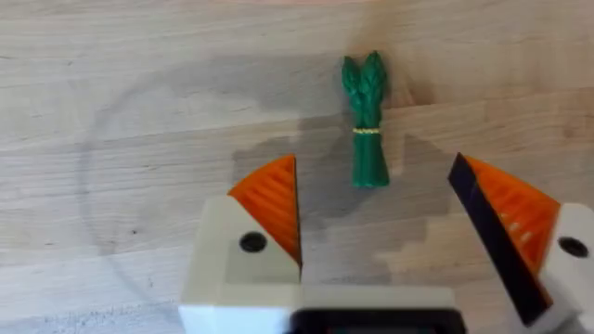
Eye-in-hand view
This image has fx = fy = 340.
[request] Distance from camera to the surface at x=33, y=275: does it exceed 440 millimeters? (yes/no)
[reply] No
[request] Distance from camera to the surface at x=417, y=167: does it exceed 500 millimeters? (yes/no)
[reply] No
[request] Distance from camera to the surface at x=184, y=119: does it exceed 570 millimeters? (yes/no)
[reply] No
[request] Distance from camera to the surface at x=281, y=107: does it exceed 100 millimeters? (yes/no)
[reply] Yes
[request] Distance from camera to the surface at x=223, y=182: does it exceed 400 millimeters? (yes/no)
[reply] No
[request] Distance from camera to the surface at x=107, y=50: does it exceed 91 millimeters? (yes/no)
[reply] Yes
